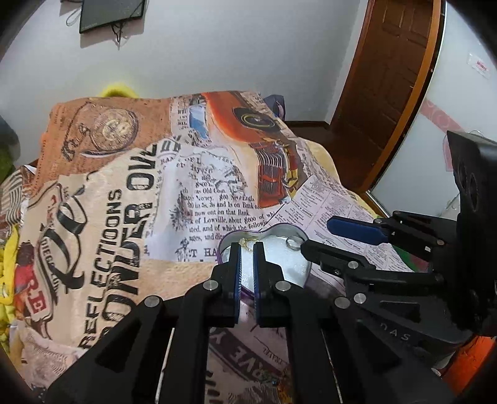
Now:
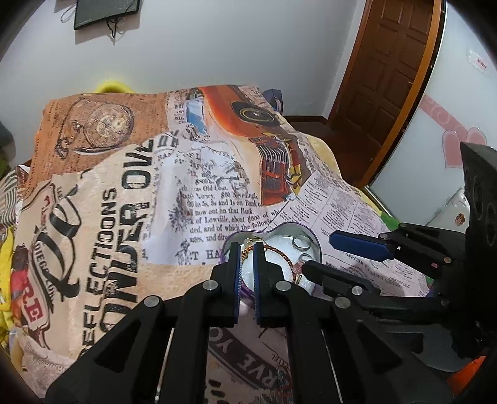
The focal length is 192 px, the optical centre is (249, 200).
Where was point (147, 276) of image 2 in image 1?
[148, 270]
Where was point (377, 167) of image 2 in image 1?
[378, 172]
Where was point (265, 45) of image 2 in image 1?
[268, 50]
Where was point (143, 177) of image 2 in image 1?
[147, 179]
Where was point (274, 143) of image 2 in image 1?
[273, 148]
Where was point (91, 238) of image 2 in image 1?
[96, 235]
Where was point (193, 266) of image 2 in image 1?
[191, 262]
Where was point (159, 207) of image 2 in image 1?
[161, 207]
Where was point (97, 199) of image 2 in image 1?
[103, 199]
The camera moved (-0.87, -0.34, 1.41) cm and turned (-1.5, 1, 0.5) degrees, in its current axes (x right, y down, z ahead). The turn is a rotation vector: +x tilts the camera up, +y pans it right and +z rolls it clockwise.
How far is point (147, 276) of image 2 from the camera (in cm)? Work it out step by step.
In image 1: (148, 270)
Lens distortion: too large to triangulate
Estimated depth ~ 15.5 cm
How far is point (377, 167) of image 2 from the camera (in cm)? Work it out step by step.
In image 1: (378, 172)
Lens distortion: too large to triangulate
Estimated depth ~ 99.3 cm
